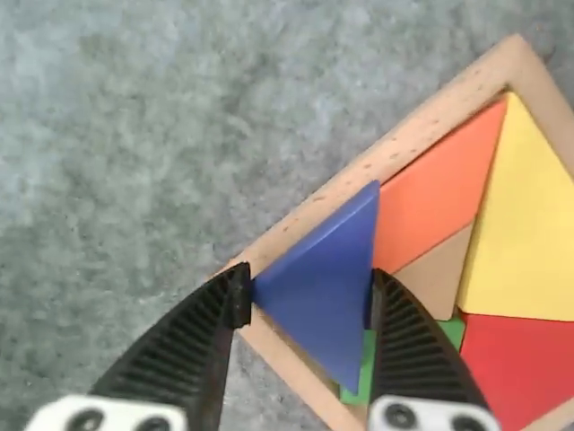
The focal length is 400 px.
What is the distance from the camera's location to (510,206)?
128mm

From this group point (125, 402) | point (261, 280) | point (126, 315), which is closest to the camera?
point (125, 402)

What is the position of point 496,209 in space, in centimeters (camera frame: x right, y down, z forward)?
(6.4, -0.2, 12.9)

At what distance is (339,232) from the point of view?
118 millimetres

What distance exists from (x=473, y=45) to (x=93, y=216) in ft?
0.453

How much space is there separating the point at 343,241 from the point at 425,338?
35 millimetres

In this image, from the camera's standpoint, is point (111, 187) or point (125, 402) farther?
point (111, 187)

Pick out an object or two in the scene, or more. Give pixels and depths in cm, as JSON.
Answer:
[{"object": "blue triangle", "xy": [328, 288], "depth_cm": 12.3}, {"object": "wooden tray", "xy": [430, 112], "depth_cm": 12.4}]

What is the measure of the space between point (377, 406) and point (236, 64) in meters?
0.106

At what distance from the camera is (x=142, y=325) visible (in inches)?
5.82

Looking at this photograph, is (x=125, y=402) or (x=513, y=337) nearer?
(x=125, y=402)

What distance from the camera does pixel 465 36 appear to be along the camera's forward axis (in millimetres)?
129

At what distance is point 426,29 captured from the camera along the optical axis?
0.422 feet

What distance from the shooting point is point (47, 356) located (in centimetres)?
14.9

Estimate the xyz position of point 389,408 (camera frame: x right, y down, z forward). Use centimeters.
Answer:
(1.7, 3.5, 7.5)

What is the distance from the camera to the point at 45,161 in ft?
0.445

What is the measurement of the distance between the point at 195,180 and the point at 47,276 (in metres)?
0.063

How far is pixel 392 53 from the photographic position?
5.12 inches
